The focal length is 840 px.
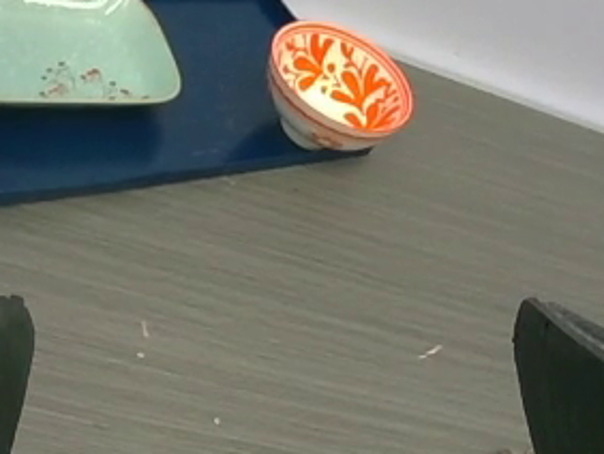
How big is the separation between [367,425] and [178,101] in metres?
0.27

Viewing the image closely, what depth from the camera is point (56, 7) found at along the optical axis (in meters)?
0.60

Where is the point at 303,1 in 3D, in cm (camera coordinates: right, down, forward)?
(0.1, -20.6, 76.5)

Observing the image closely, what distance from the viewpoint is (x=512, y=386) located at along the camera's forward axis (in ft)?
1.80

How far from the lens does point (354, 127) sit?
0.59m

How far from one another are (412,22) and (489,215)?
0.22 metres

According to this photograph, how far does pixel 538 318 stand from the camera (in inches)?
5.50

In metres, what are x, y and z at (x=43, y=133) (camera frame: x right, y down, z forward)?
(-0.166, -0.060, 0.539)

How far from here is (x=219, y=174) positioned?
0.58m

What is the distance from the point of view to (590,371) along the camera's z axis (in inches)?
4.57

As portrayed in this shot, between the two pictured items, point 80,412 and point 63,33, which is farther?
point 63,33

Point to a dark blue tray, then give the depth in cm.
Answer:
[33,153], 52.5 cm

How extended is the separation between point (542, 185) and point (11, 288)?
1.477 ft

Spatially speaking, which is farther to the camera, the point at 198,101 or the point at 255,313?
the point at 198,101

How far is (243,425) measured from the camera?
18.01 inches

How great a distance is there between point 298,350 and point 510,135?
344 millimetres

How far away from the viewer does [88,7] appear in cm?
60.6
